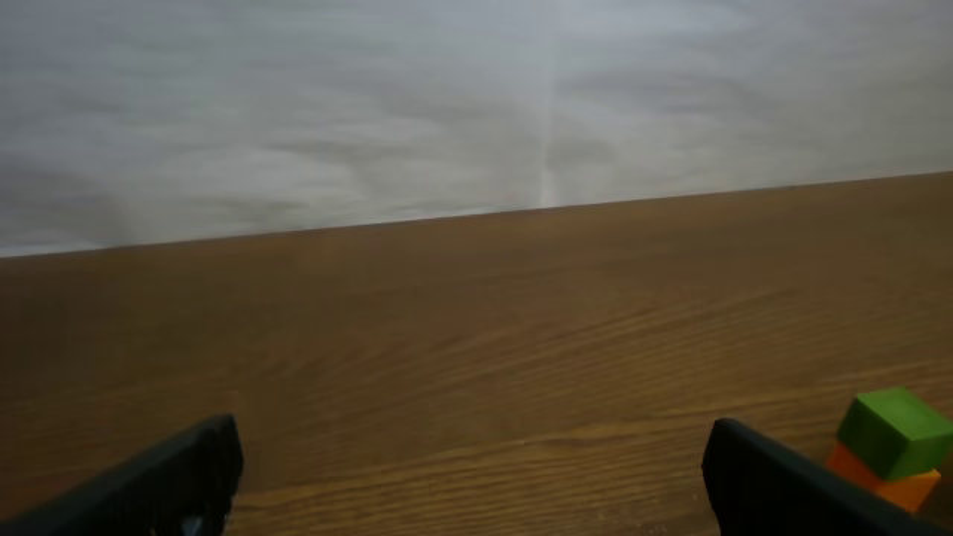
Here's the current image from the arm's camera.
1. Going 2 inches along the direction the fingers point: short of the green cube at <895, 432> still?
Yes
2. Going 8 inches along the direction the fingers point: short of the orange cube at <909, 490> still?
No
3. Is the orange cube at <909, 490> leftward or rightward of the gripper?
Right, judging by the image.
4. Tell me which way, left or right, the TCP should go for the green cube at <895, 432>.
My answer: right.
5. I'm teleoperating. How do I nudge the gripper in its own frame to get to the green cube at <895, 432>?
In the end effector's own frame, reaching the green cube at <895, 432> takes a move of 7.1 inches to the right, 3.2 inches down and 3.8 inches forward.
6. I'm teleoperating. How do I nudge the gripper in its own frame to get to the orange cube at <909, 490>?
The gripper should go 7.7 inches to the right, 4.5 inches down and 3.7 inches forward.
